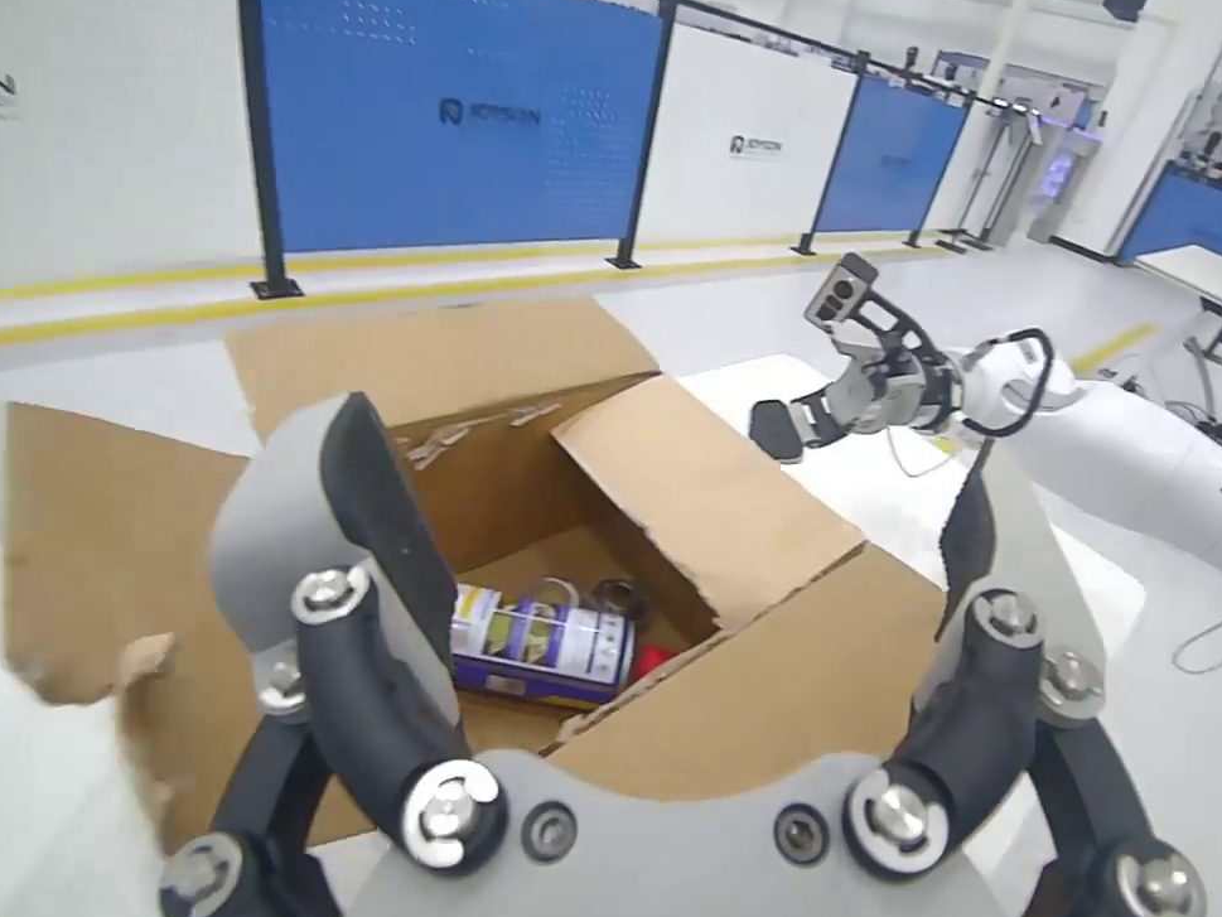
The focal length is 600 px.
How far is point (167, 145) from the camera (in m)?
1.630
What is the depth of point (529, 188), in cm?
238.0
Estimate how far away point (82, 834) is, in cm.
29.7
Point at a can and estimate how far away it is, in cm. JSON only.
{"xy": [541, 642], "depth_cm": 39.8}
